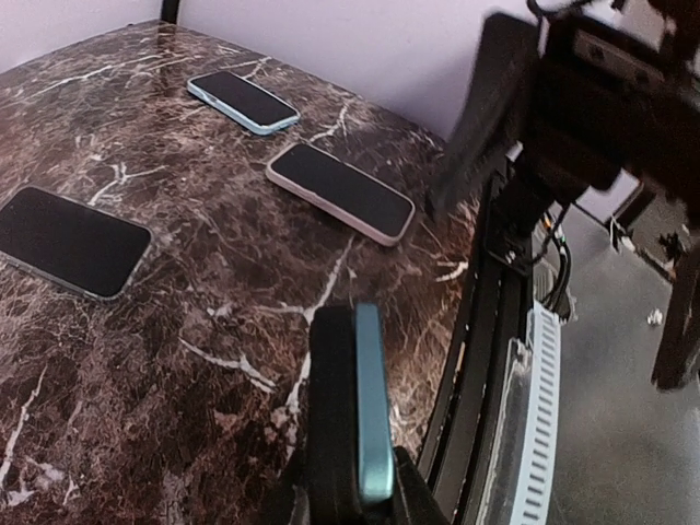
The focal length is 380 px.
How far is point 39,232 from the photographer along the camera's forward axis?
22.8 cm

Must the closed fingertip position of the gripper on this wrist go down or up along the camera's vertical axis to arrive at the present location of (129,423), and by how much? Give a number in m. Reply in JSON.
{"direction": "down", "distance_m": 0.041}

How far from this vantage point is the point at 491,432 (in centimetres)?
25.8

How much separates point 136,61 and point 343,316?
1.851ft

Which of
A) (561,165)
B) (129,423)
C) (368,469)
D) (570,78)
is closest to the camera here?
(368,469)

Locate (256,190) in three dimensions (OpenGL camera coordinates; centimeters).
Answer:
(-8.1, 7.0, -34.8)

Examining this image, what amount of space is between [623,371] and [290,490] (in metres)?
0.461

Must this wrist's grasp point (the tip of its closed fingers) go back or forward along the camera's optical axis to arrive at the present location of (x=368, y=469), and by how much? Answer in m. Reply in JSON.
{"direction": "back", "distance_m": 0.023}

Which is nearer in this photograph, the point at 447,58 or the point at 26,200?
the point at 26,200

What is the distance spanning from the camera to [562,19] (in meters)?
0.106

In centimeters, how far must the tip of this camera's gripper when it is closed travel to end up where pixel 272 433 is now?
13.9

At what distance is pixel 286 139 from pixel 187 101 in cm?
14.1

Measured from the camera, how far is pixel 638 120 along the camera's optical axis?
110 mm

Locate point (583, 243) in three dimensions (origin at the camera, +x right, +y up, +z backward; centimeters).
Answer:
(38.4, 3.3, -51.1)

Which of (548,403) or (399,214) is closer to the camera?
(548,403)

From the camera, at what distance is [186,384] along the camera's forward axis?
21.5cm

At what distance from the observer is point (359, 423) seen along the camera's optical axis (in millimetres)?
78

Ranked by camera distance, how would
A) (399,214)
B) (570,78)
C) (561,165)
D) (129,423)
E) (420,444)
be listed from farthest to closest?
(399,214) > (420,444) > (129,423) > (561,165) > (570,78)

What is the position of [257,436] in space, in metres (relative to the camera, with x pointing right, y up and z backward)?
(-0.051, -0.105, -0.209)

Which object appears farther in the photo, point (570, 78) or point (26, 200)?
point (26, 200)

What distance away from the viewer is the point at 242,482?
188mm

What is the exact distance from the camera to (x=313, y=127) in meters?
0.456

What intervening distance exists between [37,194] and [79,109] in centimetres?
16.6

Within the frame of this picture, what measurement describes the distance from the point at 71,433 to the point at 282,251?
0.213m

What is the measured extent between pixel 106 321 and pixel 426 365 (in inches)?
9.37

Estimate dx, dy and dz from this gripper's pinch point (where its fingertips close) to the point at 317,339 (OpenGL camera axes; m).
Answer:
(-0.009, 0.034, -0.008)

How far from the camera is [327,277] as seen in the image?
0.308 metres
